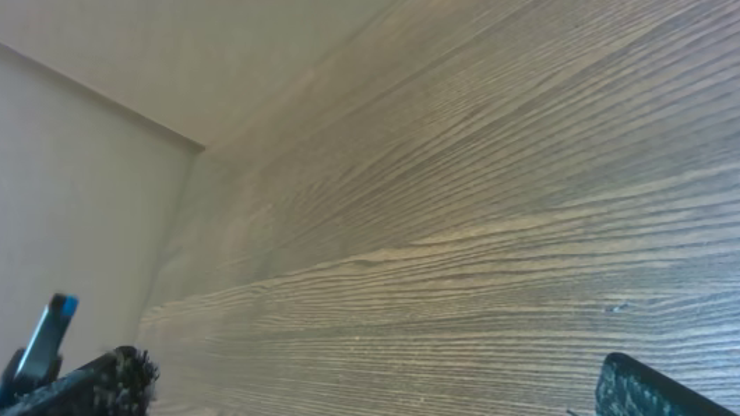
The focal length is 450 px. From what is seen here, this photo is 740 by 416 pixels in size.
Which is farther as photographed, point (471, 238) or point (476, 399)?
point (471, 238)

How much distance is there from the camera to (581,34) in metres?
0.357

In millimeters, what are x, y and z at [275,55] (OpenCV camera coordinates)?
(-156, -254, 755)

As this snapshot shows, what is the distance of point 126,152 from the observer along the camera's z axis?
3.238ft

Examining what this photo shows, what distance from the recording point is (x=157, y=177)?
1.020 metres

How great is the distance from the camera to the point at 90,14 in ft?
2.419

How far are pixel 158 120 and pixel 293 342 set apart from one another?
0.706 m

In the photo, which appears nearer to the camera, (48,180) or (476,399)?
(476,399)

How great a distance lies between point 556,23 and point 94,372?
0.411 metres

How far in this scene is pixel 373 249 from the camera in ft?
1.484

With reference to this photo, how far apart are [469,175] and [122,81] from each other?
78.3 cm

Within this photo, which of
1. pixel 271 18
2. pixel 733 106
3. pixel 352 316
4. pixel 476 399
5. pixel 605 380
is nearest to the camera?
pixel 605 380

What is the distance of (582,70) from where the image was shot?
0.342 meters

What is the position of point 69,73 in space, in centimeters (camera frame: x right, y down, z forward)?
(-58.4, -26.2, 88.5)

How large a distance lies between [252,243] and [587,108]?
1.611 feet

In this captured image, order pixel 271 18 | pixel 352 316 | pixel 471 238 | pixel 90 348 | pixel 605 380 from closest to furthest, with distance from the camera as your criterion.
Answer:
pixel 605 380
pixel 471 238
pixel 352 316
pixel 271 18
pixel 90 348

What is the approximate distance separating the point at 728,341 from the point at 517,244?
0.447ft

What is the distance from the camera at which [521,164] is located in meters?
0.352

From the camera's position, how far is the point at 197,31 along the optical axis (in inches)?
28.88

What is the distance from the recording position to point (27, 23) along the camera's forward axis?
30.69 inches

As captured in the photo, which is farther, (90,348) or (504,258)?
(90,348)

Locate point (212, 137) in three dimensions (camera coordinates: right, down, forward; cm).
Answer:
(-35.0, -15.7, 101.8)

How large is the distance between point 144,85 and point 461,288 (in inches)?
31.23
